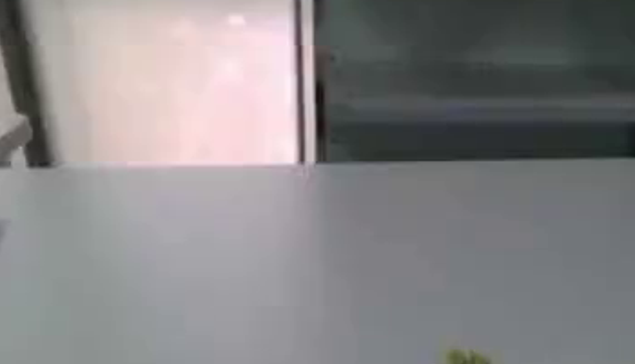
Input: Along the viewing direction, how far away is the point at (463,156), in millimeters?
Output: That's 1555 millimeters.
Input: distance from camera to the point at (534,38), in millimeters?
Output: I'd estimate 1502 millimeters.
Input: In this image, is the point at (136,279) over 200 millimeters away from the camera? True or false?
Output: true
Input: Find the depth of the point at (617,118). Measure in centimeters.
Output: About 118.6 centimeters.
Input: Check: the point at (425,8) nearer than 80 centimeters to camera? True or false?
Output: false
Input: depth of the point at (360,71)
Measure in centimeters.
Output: Looks like 139.4 centimeters.
